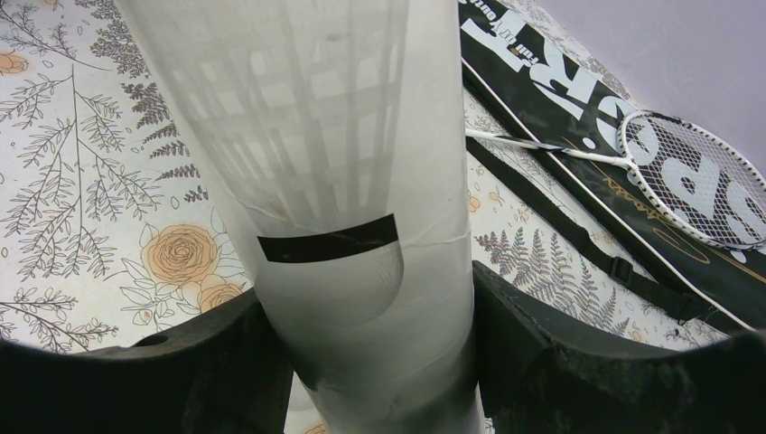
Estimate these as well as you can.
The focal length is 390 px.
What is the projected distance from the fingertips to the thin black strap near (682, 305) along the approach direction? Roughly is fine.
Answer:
About 9 cm.
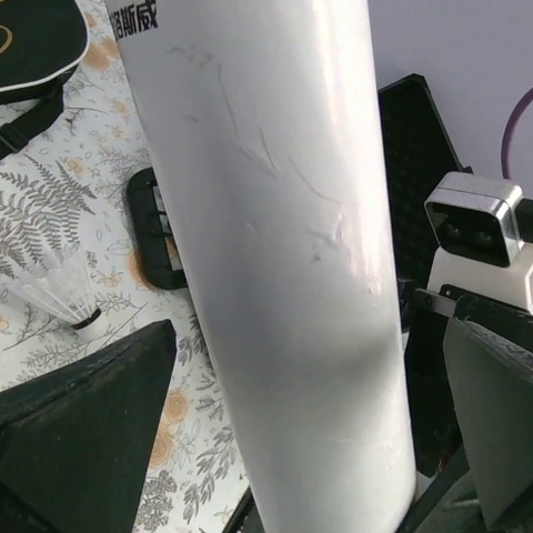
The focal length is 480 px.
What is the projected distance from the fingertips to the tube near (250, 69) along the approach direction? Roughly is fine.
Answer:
About 2 cm.
